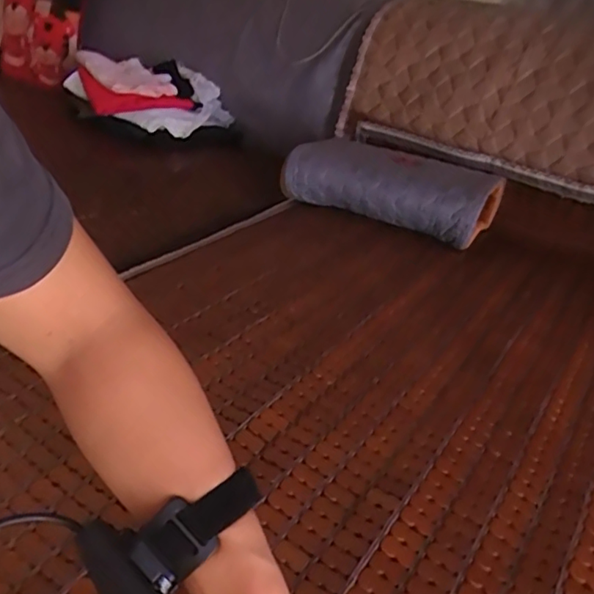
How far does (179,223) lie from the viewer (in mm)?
1044

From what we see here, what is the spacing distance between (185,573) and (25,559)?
0.638 feet

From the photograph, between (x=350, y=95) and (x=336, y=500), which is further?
(x=350, y=95)

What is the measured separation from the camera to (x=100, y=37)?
1362 millimetres

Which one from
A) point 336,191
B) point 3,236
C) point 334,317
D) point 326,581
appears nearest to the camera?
point 3,236

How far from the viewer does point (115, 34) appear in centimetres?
136.0

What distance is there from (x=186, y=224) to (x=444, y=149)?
0.506 metres

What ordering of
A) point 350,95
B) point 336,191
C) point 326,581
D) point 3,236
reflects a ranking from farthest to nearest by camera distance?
point 350,95
point 336,191
point 326,581
point 3,236

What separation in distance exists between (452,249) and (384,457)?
0.495 meters

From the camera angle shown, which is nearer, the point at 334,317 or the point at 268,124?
the point at 334,317

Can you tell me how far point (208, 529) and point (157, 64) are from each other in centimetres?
122.9

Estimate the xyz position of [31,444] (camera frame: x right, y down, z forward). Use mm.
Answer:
(-236, 131, 516)

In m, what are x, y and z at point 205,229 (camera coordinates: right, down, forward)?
(-0.161, -0.119, 1.026)

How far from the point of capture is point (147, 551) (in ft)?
1.071

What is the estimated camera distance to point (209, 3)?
1331mm

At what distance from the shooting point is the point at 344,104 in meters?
1.195

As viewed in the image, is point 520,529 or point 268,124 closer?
point 520,529

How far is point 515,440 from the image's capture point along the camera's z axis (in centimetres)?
58.0

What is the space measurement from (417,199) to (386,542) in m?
0.609

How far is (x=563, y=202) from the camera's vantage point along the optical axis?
1.069 metres

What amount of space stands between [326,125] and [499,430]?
81.7 cm

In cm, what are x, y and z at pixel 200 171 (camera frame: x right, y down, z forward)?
(-18.9, -24.6, 113.9)

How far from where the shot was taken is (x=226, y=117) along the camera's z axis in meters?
1.314
